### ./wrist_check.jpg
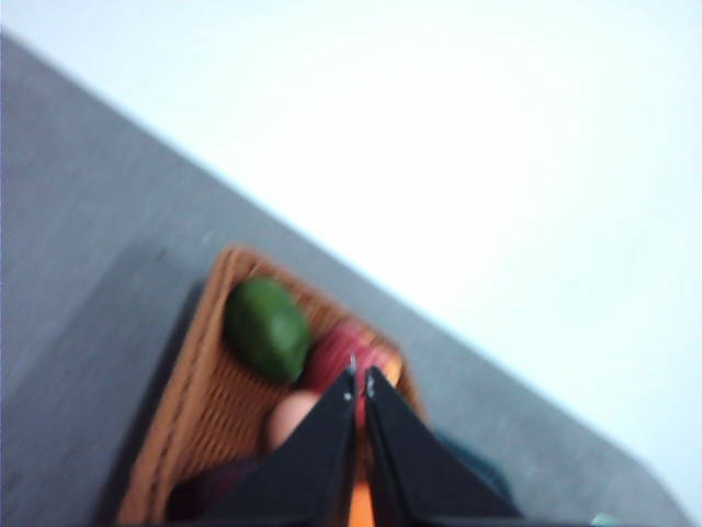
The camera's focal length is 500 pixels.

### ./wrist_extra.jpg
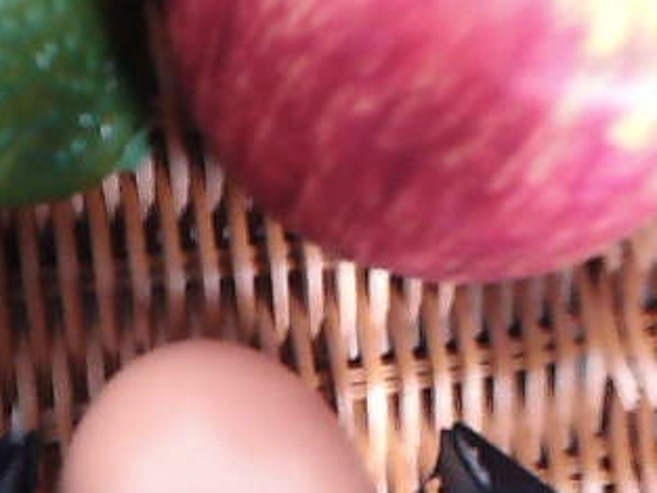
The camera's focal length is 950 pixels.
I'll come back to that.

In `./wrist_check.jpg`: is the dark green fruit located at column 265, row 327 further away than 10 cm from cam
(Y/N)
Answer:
Y
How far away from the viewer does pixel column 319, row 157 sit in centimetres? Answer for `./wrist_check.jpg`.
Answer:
70.8 cm from the camera.
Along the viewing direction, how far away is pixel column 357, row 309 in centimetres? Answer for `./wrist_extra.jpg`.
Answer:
The camera is 15.0 cm from pixel column 357, row 309.
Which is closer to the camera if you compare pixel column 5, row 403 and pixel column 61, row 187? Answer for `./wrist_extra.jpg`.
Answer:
Pixel column 61, row 187 is closer to the camera.
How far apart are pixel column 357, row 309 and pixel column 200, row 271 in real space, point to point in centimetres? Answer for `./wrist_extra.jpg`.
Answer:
2.5 cm or so.
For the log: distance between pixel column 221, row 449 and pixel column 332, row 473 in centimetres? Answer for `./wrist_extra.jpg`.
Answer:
Roughly 1.4 cm in a straight line.
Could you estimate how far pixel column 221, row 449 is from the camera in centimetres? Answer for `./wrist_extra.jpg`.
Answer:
It's 11.1 cm away.
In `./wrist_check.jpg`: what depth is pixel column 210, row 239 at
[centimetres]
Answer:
About 52.7 cm from the camera.
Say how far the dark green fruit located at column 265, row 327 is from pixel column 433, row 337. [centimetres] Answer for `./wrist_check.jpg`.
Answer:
Roughly 44.8 cm in a straight line.
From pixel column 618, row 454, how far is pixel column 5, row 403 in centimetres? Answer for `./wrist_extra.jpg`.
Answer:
Approximately 9.6 cm.
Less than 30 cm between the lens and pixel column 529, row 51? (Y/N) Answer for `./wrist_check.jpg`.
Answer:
N
